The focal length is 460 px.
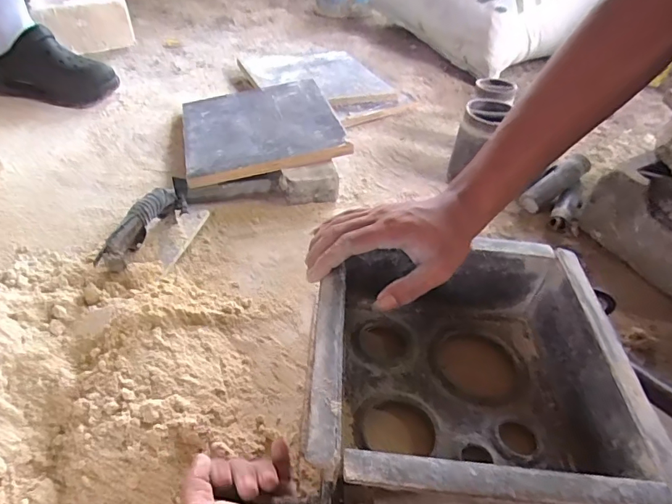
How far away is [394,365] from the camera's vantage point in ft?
1.50

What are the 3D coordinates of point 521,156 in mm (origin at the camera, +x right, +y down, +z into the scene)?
(155, -81, 409)

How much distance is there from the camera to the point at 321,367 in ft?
1.12

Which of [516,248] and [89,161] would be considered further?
[89,161]

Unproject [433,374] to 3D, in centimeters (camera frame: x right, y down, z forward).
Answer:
(9.3, 11.9, 46.1)

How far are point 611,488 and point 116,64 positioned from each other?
0.99 m

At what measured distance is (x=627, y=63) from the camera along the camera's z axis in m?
0.37

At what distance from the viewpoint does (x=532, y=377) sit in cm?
46.5

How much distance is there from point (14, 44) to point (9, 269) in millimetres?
472

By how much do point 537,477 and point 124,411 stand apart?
29.9 cm

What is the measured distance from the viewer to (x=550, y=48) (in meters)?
1.07

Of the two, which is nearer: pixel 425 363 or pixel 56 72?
pixel 425 363

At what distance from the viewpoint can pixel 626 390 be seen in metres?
0.35

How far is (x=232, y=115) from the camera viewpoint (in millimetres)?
718

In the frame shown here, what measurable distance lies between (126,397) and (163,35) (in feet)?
3.21

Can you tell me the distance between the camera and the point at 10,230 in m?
0.54

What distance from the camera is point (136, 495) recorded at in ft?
1.10

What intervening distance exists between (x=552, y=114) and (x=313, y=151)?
32.3 centimetres

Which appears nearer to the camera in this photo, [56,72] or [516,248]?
[516,248]

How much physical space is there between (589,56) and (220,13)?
1103 mm

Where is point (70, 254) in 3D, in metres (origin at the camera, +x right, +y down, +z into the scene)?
(-0.316, 0.003, 0.525)

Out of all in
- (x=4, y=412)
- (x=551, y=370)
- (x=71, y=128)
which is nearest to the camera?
(x=4, y=412)

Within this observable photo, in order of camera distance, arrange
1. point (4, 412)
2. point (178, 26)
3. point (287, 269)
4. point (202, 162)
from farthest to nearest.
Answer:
point (178, 26) → point (202, 162) → point (287, 269) → point (4, 412)
